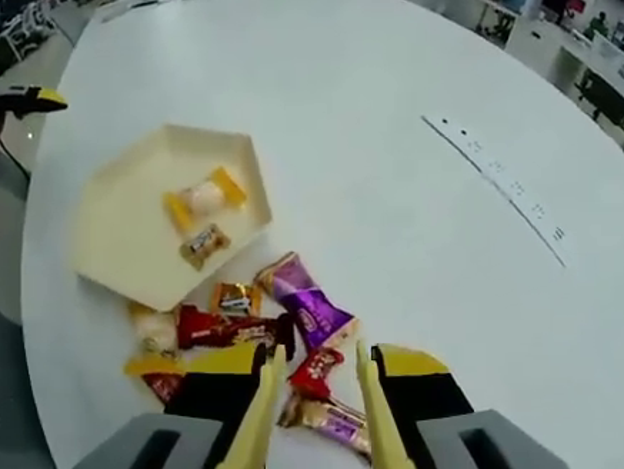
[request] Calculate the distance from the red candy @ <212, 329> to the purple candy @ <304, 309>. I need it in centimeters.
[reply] Looks like 7 cm.
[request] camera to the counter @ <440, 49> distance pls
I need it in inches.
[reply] I'd estimate 23 in.
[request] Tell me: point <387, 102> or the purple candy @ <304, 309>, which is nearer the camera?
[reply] The purple candy @ <304, 309> is nearer the lens.
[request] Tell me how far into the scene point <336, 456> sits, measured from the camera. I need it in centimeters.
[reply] 18 cm or so.
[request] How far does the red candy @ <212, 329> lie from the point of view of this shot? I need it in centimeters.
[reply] Around 21 cm.
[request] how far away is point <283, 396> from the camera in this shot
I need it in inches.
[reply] I'd say 8 in.
